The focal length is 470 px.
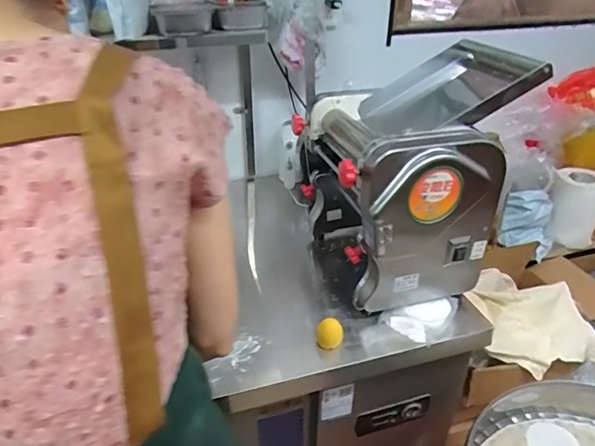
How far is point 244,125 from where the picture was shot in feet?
4.53

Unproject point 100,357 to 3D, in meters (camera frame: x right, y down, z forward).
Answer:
(-0.157, 0.108, 0.376)

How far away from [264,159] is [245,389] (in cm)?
83.8

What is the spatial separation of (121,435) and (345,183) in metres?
0.49

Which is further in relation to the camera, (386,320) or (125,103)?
(386,320)

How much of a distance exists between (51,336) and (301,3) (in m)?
0.98

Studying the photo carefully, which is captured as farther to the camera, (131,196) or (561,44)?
(561,44)

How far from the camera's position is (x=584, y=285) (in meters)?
1.31

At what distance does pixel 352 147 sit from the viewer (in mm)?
1058

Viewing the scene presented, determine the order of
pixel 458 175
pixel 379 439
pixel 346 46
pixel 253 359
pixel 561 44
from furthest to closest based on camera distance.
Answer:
pixel 561 44
pixel 346 46
pixel 379 439
pixel 253 359
pixel 458 175

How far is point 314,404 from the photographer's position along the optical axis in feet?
2.88

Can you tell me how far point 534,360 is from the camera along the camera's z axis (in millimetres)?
1117

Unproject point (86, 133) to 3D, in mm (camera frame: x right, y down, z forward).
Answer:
(-171, -73, 381)

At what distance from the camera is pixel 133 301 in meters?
0.38

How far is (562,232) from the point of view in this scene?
139.3cm

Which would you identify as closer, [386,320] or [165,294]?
[165,294]

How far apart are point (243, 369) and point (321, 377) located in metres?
0.14

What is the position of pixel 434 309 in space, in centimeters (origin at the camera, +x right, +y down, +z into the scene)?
(26.7, 17.0, 91.8)

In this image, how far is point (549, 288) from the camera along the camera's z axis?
4.063ft

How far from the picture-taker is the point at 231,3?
38.63 inches

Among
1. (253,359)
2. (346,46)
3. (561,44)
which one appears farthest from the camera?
(561,44)

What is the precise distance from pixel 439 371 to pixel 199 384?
1.948 ft

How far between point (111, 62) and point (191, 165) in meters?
0.11
